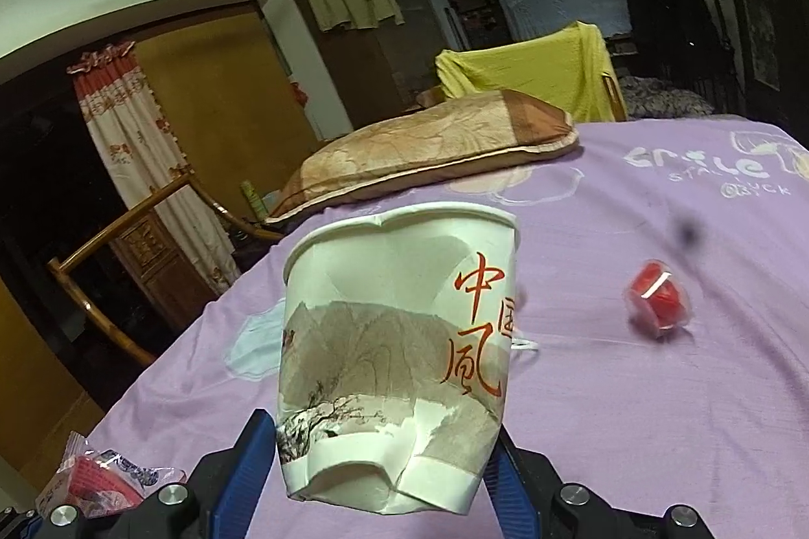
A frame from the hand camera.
Can I get the width of the crushed white paper cup at (401, 354)? No need to be exact. Answer in a sentence.
To fit around the crushed white paper cup at (401, 354), the fingers should spread 7 cm.
Find the depth of the crushed white paper cup at (401, 354). No need to be exact. Answer in a sentence.
The photo places the crushed white paper cup at (401, 354) at a depth of 11 cm.
How much is the distance from the small red jelly cup at (657, 299) to the crushed white paper cup at (401, 354)? No need to be exact. Answer in a sentence.
From the small red jelly cup at (657, 299) to the crushed white paper cup at (401, 354) it is 21 cm.
